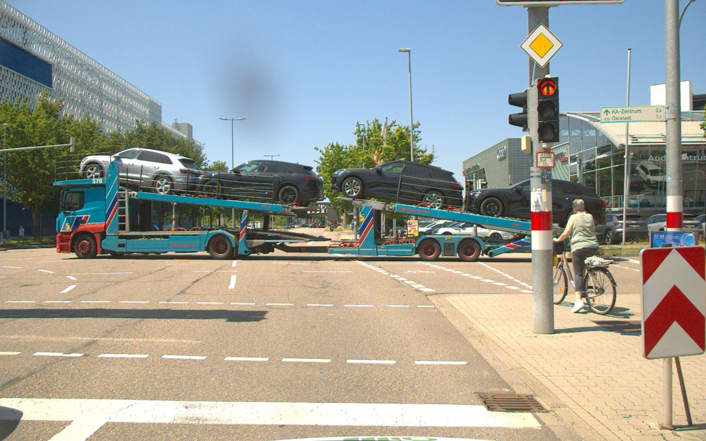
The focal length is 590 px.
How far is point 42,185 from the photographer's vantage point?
5820cm

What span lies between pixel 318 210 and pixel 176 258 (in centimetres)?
586

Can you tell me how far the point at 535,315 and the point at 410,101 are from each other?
80.0ft

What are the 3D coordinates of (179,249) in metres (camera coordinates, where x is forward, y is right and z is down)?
(21.96, -6.62, 1.14)

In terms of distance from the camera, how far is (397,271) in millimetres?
16362

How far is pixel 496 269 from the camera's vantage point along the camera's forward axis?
671 inches

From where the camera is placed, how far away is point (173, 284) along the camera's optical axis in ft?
43.4

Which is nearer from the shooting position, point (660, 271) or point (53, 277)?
point (660, 271)

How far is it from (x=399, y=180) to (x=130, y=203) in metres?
10.1

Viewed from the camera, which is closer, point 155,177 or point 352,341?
point 352,341

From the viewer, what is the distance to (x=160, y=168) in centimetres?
2242

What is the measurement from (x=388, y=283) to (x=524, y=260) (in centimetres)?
836

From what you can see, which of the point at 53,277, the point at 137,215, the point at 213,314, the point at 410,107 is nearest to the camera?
the point at 213,314

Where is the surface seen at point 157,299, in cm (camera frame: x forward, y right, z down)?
(1091, -370, 145)

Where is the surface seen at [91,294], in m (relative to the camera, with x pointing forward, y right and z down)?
(11.50, -5.17, 1.44)

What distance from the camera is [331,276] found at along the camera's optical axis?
15131mm

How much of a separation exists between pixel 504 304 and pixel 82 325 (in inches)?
264

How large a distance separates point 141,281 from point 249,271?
336cm

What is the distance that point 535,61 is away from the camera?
7.91 m

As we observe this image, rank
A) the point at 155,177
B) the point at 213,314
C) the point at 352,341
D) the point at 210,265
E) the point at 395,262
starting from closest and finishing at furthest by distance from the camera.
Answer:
the point at 352,341 < the point at 213,314 < the point at 210,265 < the point at 395,262 < the point at 155,177

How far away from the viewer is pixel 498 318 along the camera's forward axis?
8.88m

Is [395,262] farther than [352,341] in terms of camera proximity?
Yes

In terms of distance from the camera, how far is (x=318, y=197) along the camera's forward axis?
2131 centimetres
